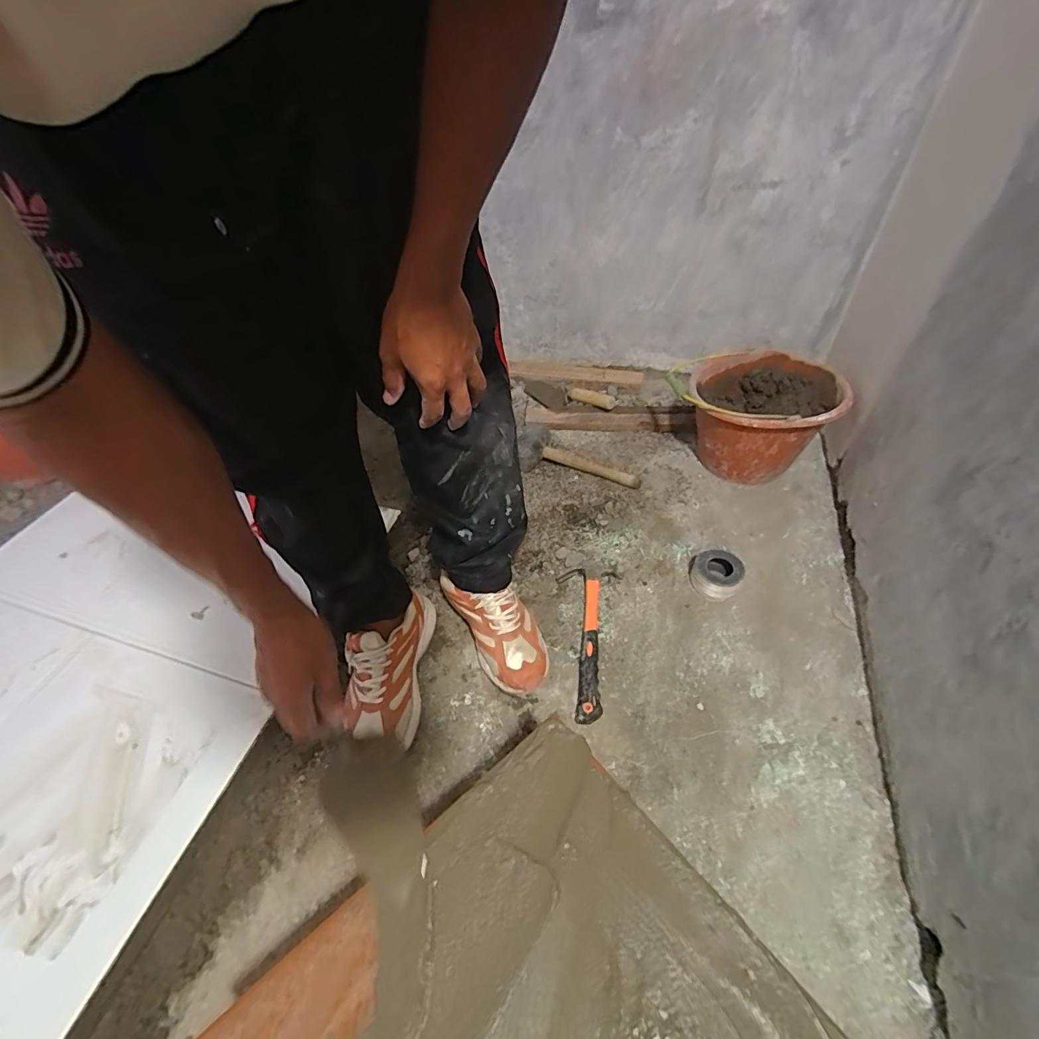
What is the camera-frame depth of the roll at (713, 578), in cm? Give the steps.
Edges: (688, 574), (745, 574)
True size parallel to the image plane ~ 10.3 cm
Size in the image = 745 - 688 = 57 px
Focal length ~ 460 px
Distance from the camera = focal length * true size / size in the image = 460 * 10.3 / 57 = 83.1 cm
